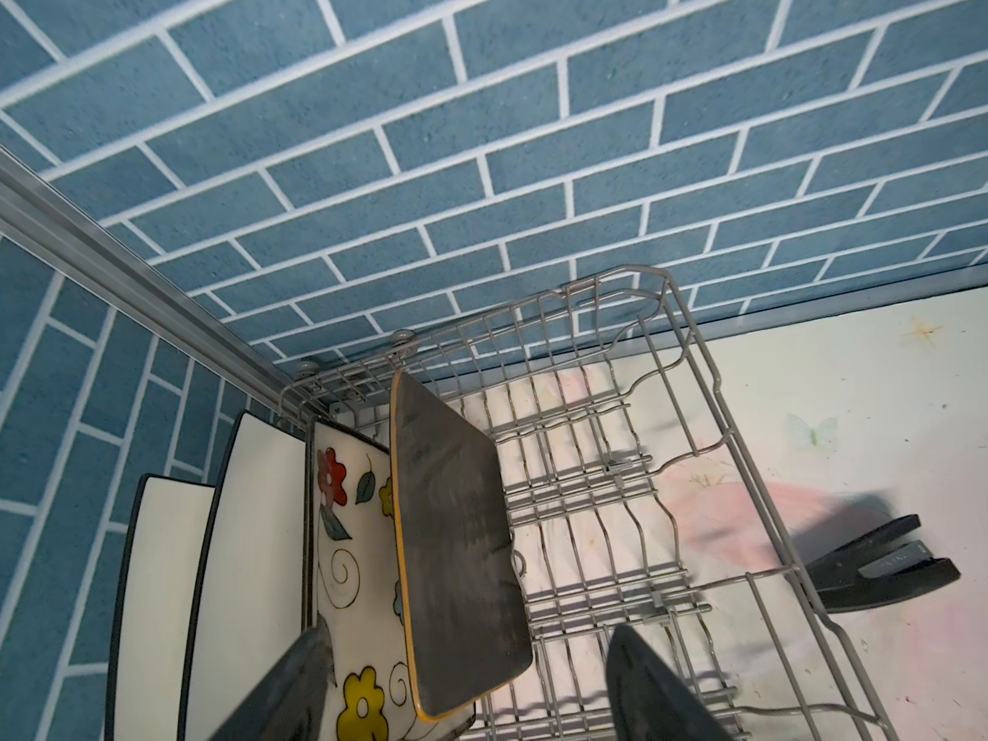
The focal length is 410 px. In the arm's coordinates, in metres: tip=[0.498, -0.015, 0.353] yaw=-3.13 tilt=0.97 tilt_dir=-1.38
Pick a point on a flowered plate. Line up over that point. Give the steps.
Flowered plate: pixel (347, 512)
Where the gripper would land: (559, 629)
Error right in the picture: about -0.135 m
Error up in the picture: about 0.072 m
Picture right, in the arm's axes = (cos(yaw), sin(yaw)) = (cos(-3.13), sin(-3.13)) = (-1.000, -0.012)
Picture up, in the arm's axes = (-sin(yaw), cos(yaw)) = (0.012, -1.000)
Move = error right * picture right + error up * picture up = -0.135 * (-1.000, -0.012) + 0.072 * (0.012, -1.000) = (0.136, -0.070) m
New position = tip + move = (0.498, -0.015) + (0.136, -0.070) = (0.634, -0.085) m
Length of the move = sqrt(0.136^2 + (-0.070)^2) = 0.153 m
Lined up before the move (within 0.02 m)? 0.153 >= 0.02, so no
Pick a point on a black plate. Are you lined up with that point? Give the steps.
Black plate: pixel (451, 532)
Where the gripper would land: (559, 629)
Error right in the picture: about -0.062 m
Error up in the picture: about 0.059 m
Picture right, in the arm's axes = (cos(yaw), sin(yaw)) = (cos(-3.13), sin(-3.13)) = (-1.000, -0.012)
Picture up, in the arm's axes = (-sin(yaw), cos(yaw)) = (0.012, -1.000)
Move = error right * picture right + error up * picture up = -0.062 * (-1.000, -0.012) + 0.059 * (0.012, -1.000) = (0.063, -0.058) m
New position = tip + move = (0.498, -0.015) + (0.063, -0.058) = (0.561, -0.073) m
Length of the move = sqrt(0.063^2 + (-0.058)^2) = 0.086 m
Lined up (within 0.02 m)? 0.086 >= 0.02, so no
